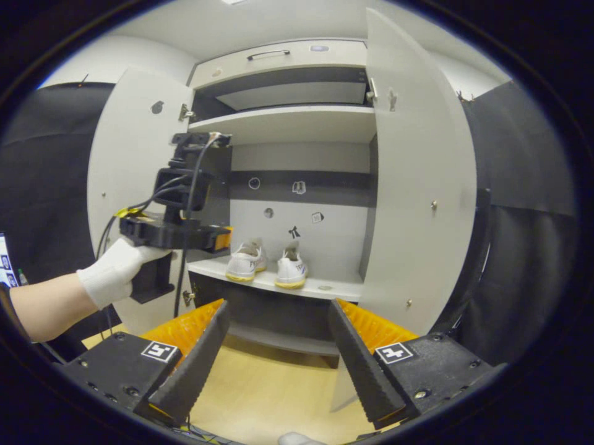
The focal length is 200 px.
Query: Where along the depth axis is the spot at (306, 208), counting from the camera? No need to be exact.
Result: 0.63 m
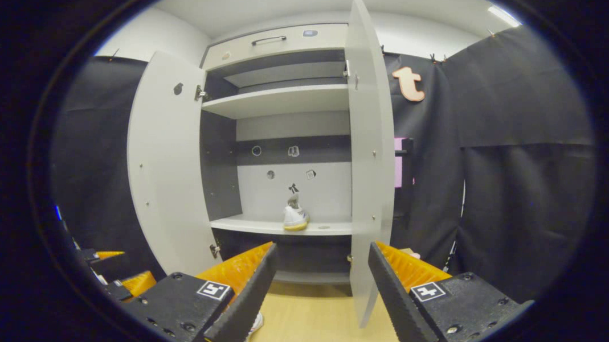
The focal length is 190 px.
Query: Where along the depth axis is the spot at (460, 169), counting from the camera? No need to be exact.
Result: 0.80 m
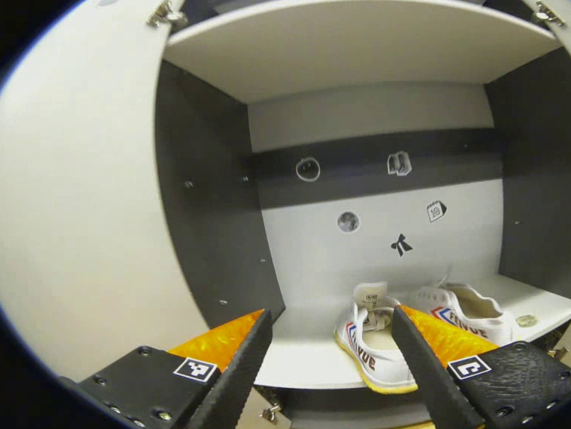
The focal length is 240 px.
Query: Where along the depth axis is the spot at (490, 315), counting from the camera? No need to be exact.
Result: 0.17 m
